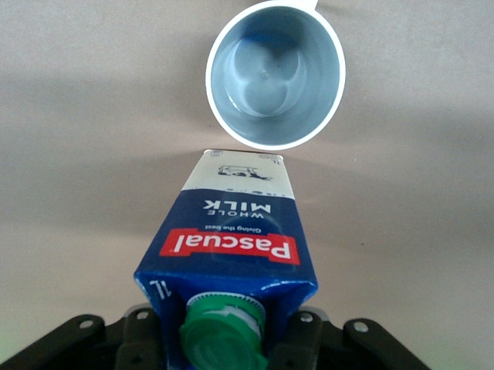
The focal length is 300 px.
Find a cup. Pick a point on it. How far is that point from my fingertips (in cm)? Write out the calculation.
Where the fingertips would meet: at (230, 301), depth ≈ 16.4 cm
Cup: at (275, 68), depth ≈ 26.0 cm
Ahead = object depth − fingertip depth = 26.0 − 16.4 = 9.6 cm
Right of the fingertips ≈ 3.3 cm
Down from the fingertips ≈ -16.6 cm
Distance = √(ahead² + right² + down²) = √(9.6² + 3.3² + (-16.6)²) = 19.5 cm
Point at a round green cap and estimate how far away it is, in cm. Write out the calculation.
Pixel: (221, 331)
Edges: (180, 331), (263, 331)
Span in the image = 263 − 180 = 83 px
Actual span ≈ 3.1 cm
Distance = focal length × actual span / span in the image = 300 × 3.1 / 83 = 11.2 cm
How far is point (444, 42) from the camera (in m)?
0.255
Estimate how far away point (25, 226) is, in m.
0.319
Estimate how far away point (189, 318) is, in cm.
10.9
